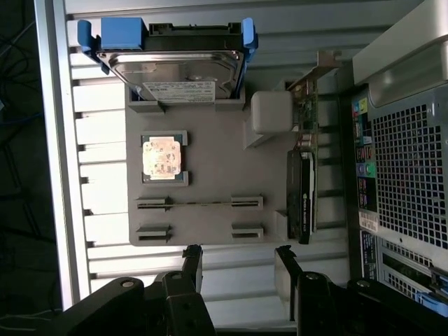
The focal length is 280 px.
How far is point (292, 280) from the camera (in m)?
0.110
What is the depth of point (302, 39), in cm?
33.9
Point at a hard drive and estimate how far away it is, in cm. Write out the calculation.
Pixel: (170, 64)
Endpoints: (95, 60), (248, 62)
Apparent span = sqrt((248 - 95)^2 + (62 - 60)^2) = 153 px
True span ≈ 11.0 cm
Distance = focal length * true span / apparent span = 280 * 11.0 / 153 = 20.1 cm
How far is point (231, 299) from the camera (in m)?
0.343
